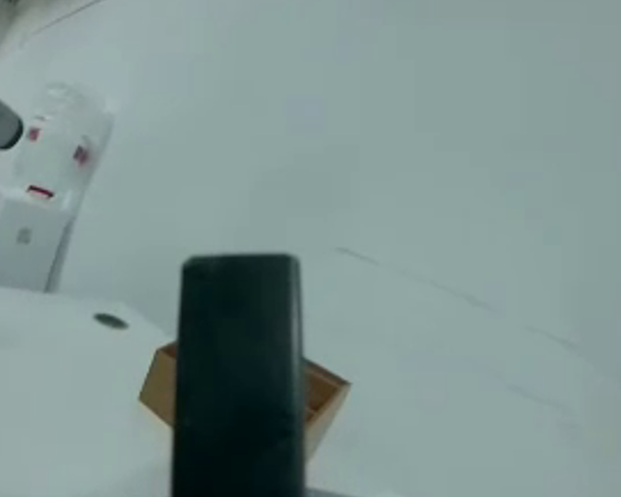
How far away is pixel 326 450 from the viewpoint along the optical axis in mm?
456

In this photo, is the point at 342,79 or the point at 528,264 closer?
the point at 528,264

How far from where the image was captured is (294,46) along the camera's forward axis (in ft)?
3.186

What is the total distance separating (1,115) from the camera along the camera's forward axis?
0.140 metres

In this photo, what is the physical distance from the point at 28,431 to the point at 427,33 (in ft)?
3.520

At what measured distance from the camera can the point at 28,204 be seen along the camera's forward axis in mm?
1048

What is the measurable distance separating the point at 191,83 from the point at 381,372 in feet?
3.565

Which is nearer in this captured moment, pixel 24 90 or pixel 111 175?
pixel 111 175

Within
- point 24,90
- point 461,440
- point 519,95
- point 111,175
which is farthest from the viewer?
point 24,90

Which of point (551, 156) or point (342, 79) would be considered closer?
point (551, 156)

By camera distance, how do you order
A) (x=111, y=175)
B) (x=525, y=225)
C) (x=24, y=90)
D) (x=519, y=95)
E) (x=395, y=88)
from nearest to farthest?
(x=525, y=225), (x=519, y=95), (x=395, y=88), (x=111, y=175), (x=24, y=90)

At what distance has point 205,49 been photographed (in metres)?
1.142

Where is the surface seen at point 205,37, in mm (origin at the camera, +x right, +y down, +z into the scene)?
(-358, -788, 1165)

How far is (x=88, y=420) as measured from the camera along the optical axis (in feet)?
0.885

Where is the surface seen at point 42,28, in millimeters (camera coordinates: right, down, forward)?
(-2260, -2100, 2342)

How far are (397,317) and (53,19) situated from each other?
3483 millimetres

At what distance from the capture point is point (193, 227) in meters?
0.931

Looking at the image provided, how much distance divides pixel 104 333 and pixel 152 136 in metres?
0.859

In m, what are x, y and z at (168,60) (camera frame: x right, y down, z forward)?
(-0.524, -0.753, 1.225)

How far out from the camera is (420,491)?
54.1cm

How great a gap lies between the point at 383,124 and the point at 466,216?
0.284 metres

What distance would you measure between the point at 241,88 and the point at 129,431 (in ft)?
3.225

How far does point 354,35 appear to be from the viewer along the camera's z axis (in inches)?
35.45
